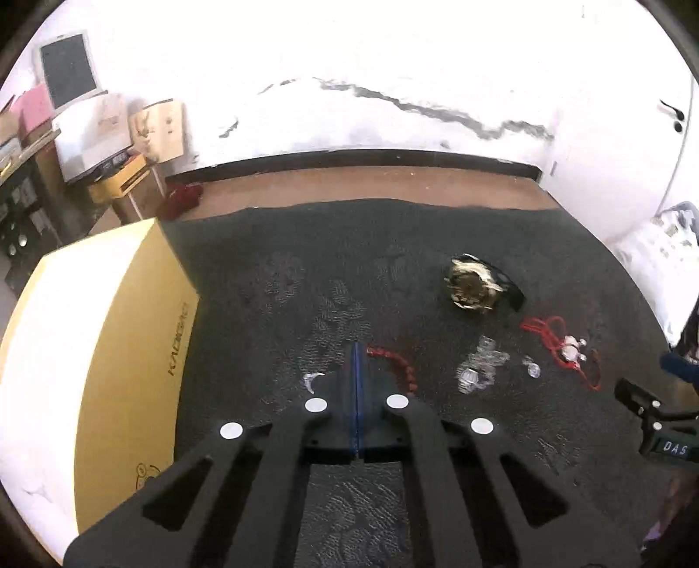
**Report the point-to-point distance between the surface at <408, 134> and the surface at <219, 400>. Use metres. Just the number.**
1.523

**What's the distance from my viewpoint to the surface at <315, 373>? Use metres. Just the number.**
0.212

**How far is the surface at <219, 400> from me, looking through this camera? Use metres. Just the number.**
0.191

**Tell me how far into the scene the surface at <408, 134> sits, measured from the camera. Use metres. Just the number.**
1.314

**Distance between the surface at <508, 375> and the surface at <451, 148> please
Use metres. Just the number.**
1.532

